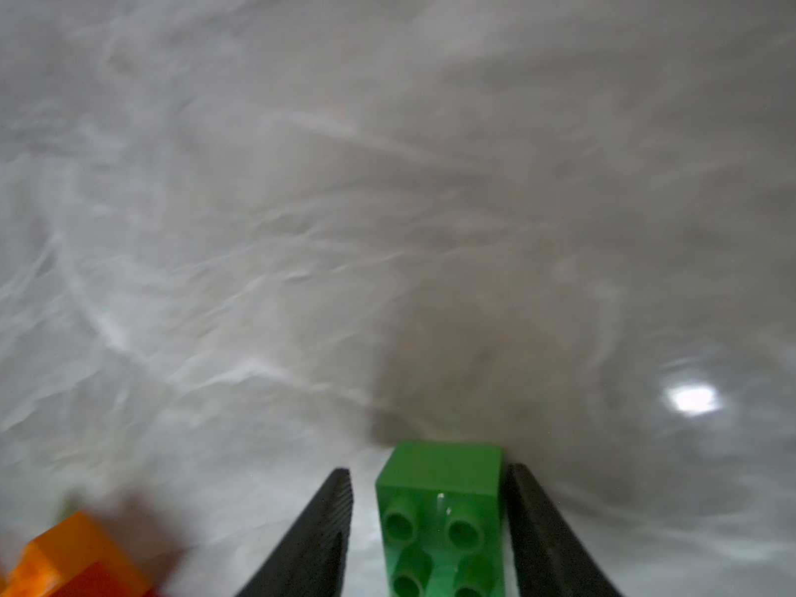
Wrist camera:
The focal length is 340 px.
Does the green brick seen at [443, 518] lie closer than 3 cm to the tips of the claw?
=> yep
